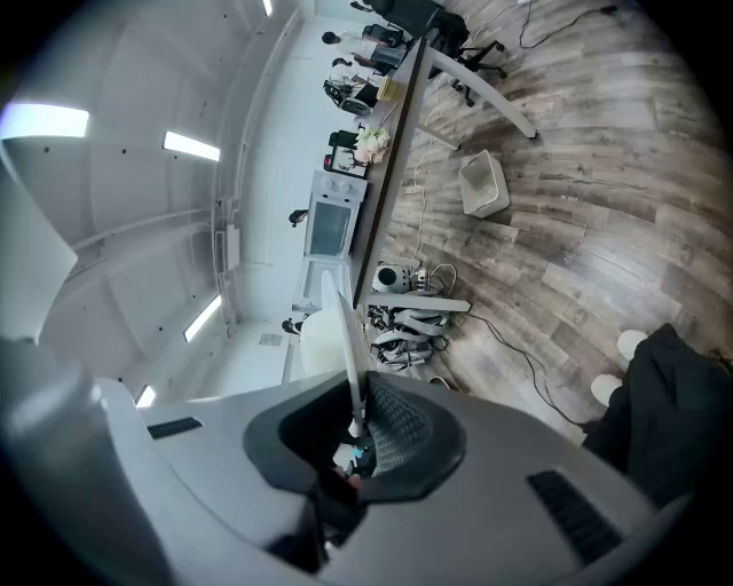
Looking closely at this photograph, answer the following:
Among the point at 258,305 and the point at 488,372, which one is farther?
the point at 258,305

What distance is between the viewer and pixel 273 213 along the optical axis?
3.37m

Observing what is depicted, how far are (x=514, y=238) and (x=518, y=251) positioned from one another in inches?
3.05

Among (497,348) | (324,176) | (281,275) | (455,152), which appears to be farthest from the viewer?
(281,275)

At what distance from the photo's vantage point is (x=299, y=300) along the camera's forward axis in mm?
663

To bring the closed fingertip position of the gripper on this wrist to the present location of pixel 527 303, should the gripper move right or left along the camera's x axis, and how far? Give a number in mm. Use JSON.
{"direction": "right", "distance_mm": 816}

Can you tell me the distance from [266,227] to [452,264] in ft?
12.71

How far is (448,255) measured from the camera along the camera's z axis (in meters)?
1.27

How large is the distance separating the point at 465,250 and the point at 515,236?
1.247 feet

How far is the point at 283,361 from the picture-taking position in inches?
144.96

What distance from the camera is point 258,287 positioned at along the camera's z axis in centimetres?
411.5

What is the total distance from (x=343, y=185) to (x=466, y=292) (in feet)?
3.26

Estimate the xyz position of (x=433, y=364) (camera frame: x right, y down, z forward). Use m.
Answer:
(0.544, 0.602, 1.273)

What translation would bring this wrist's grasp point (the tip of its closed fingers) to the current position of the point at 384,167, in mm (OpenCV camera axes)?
(77, -510, 462)

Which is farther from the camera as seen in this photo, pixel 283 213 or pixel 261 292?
pixel 261 292

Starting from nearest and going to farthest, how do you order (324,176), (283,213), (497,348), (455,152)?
(324,176) < (497,348) < (455,152) < (283,213)

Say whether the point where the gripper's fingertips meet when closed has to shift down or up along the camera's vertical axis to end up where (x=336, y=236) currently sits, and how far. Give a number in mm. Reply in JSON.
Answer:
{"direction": "up", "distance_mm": 337}

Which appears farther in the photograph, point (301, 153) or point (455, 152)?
point (301, 153)

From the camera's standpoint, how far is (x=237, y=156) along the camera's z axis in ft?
7.82

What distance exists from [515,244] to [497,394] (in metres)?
0.84

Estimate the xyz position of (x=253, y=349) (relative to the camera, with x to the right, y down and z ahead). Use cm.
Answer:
(-270.5, 145.6, 364.4)

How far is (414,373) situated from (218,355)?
4303 millimetres

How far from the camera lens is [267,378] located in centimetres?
324.7

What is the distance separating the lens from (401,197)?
214.2 cm

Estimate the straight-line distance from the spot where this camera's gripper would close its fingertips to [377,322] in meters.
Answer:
1.43

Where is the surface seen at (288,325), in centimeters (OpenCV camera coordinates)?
(-159.6, 74.4, 335.2)

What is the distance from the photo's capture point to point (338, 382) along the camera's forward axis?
89 mm
